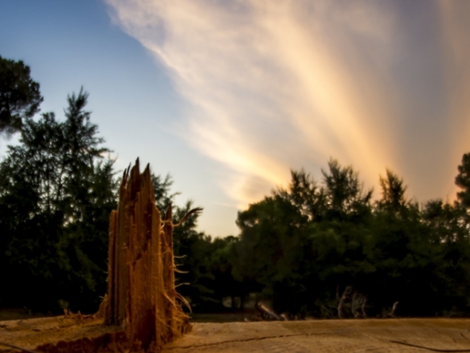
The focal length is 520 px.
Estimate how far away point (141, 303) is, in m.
0.270
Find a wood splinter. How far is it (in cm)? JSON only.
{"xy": [142, 268], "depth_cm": 27.3}
